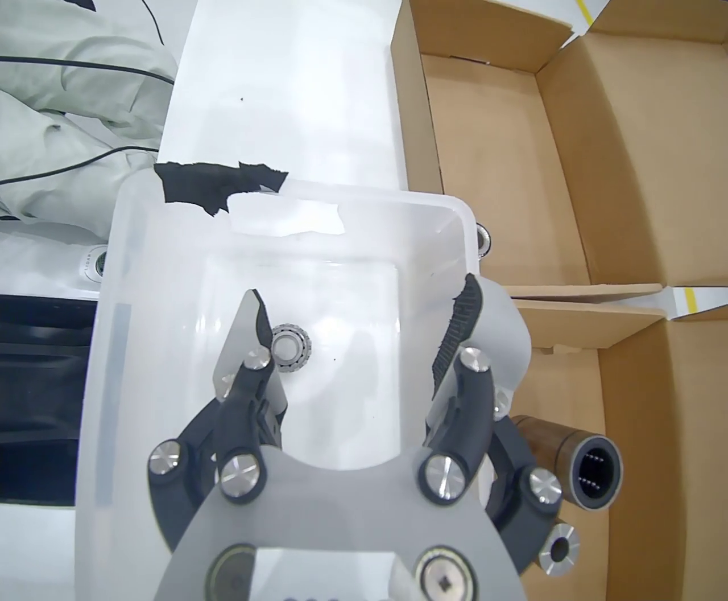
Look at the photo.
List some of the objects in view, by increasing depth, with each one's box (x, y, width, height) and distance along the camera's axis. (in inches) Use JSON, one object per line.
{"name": "silver metal cylinder", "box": [533, 520, 47, 57], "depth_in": 6.5}
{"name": "silver metal cylinder", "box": [512, 415, 111, 96], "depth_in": 7.0}
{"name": "translucent plastic bin", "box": [76, 171, 402, 430], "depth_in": 9.5}
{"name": "metal ring", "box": [476, 223, 15, 36], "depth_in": 9.7}

